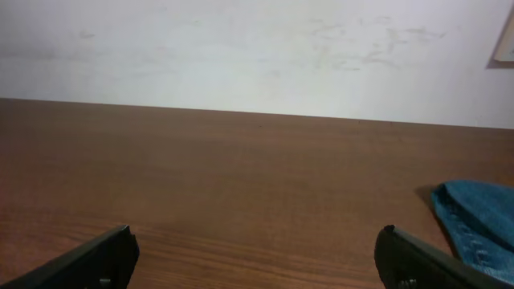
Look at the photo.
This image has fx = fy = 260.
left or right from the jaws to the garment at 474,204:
right
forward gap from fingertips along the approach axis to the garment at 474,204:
185 mm
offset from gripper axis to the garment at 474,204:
265 mm right, then 126 mm down
